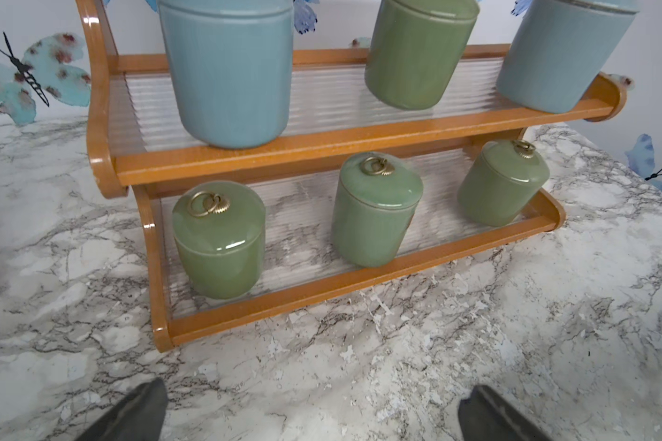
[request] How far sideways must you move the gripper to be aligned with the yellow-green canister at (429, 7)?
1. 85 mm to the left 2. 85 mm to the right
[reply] 2
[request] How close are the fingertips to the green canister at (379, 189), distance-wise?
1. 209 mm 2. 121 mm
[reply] 1
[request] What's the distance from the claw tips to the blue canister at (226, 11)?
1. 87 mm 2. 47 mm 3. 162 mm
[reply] 3
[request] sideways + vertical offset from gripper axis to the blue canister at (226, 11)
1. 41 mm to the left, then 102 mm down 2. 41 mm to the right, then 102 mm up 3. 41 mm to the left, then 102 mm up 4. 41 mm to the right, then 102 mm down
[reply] 3
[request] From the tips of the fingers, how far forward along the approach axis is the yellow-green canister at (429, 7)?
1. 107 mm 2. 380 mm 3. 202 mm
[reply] 3
